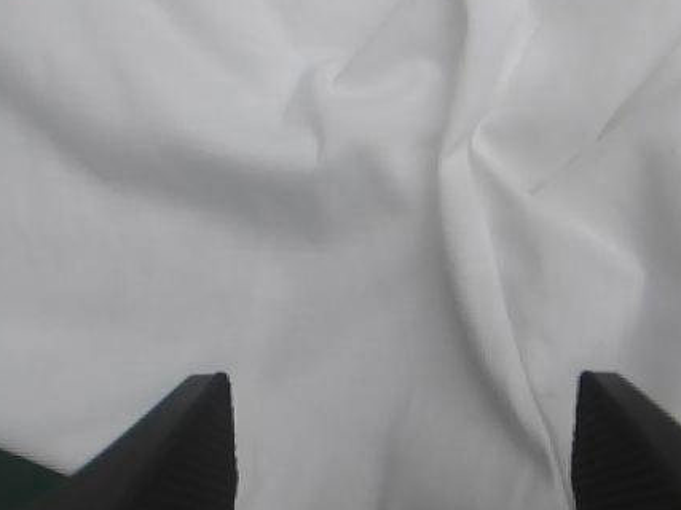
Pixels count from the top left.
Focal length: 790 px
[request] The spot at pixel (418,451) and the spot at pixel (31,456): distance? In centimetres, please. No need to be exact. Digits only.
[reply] 13
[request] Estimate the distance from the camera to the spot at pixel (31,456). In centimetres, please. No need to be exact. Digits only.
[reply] 27
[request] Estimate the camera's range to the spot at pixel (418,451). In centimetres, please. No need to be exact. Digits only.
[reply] 23
